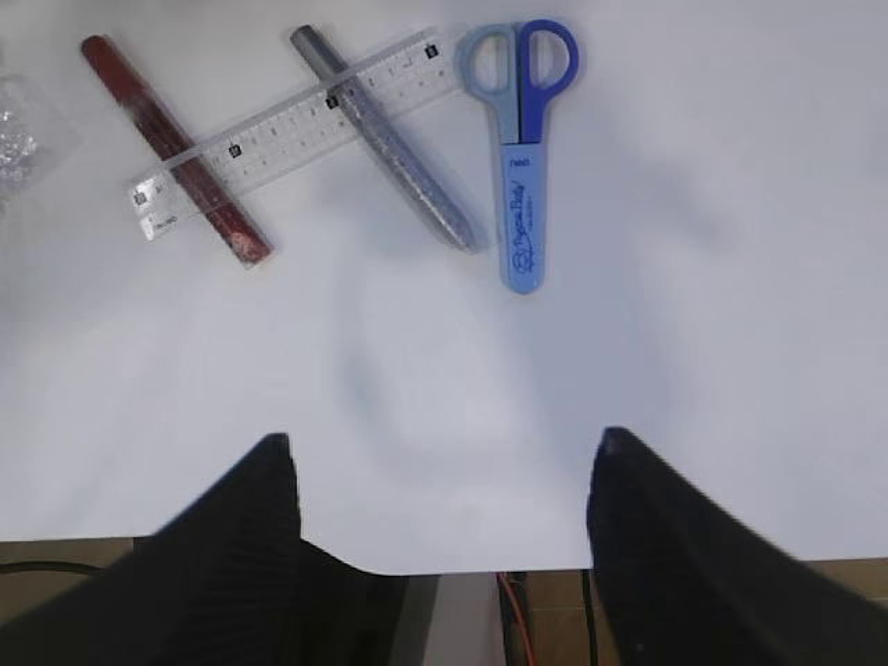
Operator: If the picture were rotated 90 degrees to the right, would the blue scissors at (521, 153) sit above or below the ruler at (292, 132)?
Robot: below
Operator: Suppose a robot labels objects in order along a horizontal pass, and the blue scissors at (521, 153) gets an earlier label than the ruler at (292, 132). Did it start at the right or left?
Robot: right
